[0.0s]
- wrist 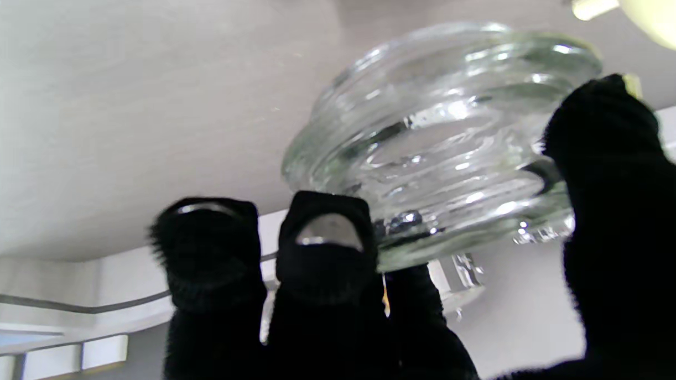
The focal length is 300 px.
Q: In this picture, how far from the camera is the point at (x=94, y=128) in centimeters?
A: 19.9
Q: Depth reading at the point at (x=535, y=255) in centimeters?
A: 40.2
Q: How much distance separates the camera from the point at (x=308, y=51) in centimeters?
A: 18.0
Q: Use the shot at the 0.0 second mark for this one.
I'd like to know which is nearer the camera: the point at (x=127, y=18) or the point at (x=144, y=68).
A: point at (x=127, y=18)
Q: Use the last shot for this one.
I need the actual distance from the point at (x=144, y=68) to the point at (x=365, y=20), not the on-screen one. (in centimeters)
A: 12.4
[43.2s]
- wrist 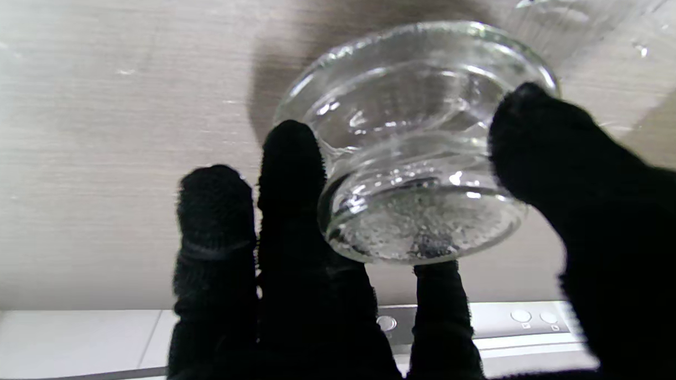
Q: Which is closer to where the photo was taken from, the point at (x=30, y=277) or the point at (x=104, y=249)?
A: point at (x=104, y=249)
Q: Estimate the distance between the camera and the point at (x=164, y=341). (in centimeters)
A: 39.4
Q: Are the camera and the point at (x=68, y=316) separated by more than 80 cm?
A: No.
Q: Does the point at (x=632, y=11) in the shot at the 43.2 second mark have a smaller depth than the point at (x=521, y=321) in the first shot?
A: Yes.
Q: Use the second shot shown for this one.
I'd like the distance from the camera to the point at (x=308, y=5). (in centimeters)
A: 7.9
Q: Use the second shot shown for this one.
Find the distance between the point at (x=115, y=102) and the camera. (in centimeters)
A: 10.5
